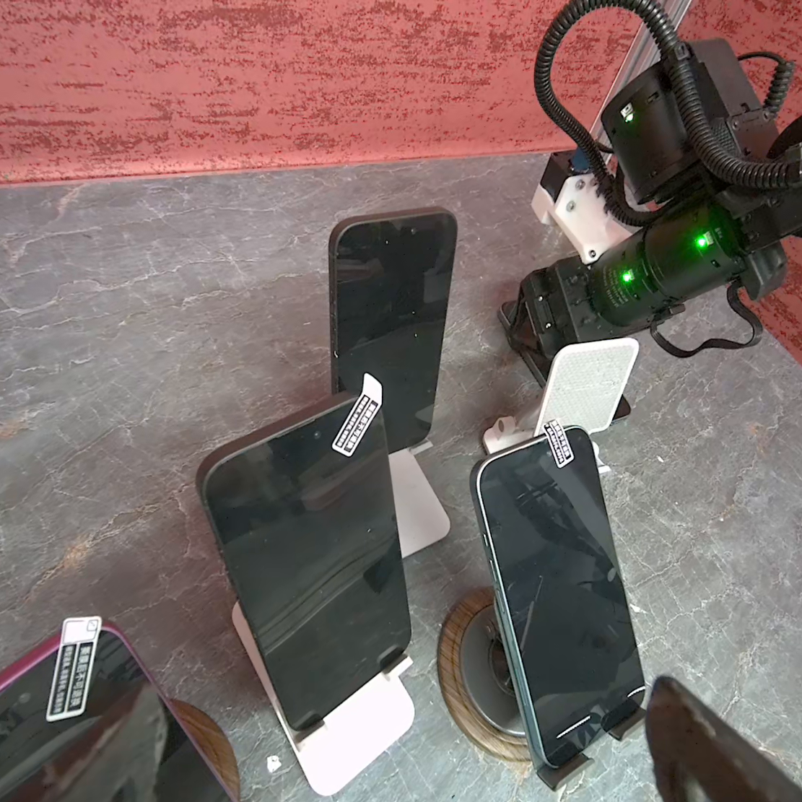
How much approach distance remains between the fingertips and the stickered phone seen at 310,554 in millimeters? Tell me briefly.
91 millimeters ahead.
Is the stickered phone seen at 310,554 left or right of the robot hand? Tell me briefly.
Left, that's it.
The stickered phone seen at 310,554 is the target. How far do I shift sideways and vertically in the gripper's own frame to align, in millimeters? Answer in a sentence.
It's 36 millimeters left and 40 millimeters down.
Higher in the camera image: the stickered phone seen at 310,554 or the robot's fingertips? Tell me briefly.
In the camera image, the stickered phone seen at 310,554 appears higher than the robot's fingertips.
